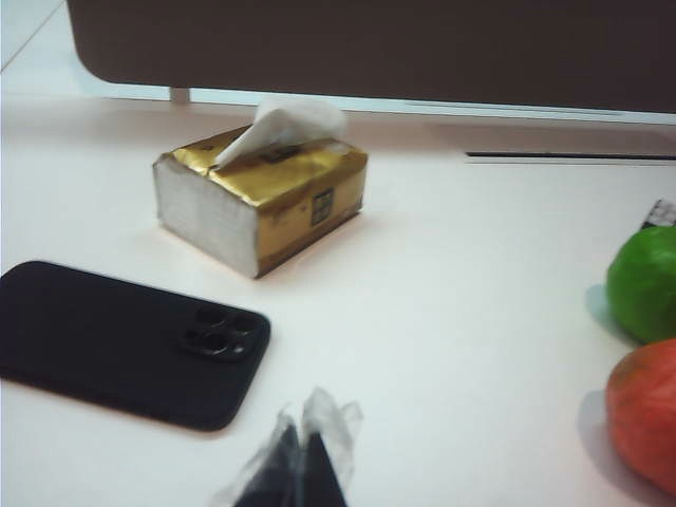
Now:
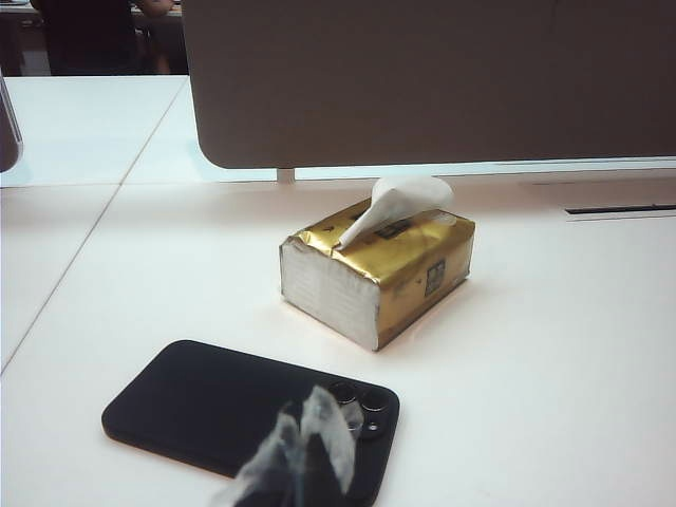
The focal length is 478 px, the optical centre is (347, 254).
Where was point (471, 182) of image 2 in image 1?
[379, 119]
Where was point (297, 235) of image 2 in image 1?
[171, 152]
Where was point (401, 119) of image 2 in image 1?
[308, 44]
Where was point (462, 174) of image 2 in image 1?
[369, 111]
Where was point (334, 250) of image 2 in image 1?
[210, 171]
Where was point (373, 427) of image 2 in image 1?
[238, 349]
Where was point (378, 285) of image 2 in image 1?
[255, 209]
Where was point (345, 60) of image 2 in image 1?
out of view
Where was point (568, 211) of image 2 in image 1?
[468, 154]
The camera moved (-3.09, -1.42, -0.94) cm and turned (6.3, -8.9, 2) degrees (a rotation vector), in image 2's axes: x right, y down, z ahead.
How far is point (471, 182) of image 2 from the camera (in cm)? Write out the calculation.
In image 1: (379, 119)
Lens distortion: small
With the camera's turn undone = (379, 119) rotated by (-6.3, 8.9, -2) degrees = (449, 170)
Parallax in x = 449 − 471 = -22 px
Pixels from centre = 449 − 347 = 102 px
Depth = (focal length × move right − pixels from centre × move ahead) / parallax = (478 × (-3.09) − 102 × (-0.94)) / (-22) = (-1477.02 − (-95.88)) / (-22) = -1381.14 / (-22) = 62.8 cm
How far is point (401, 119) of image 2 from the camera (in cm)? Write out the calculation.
In image 1: (308, 44)
Lens distortion: small
With the camera's turn undone = (308, 44) rotated by (-6.3, 8.9, -2) degrees = (376, 105)
Parallax in x = 376 − 401 = -25 px
Pixels from centre = 376 − 347 = 29 px
Depth = (focal length × move right − pixels from centre × move ahead) / parallax = (478 × (-3.09) − 29 × (-0.94)) / (-25) = (-1477.02 − (-27.26)) / (-25) = -1449.76 / (-25) = 58.0 cm
